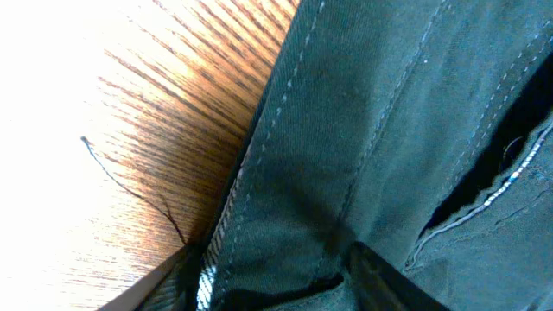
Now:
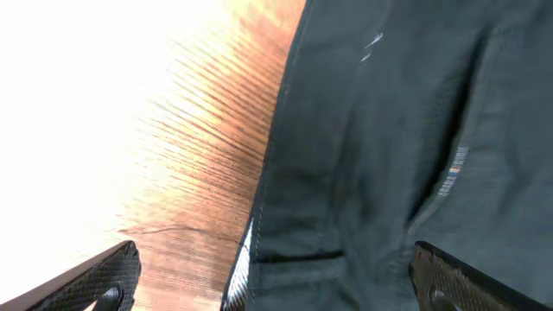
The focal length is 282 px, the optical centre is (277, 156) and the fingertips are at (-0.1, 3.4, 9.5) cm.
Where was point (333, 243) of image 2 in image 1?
[332, 267]
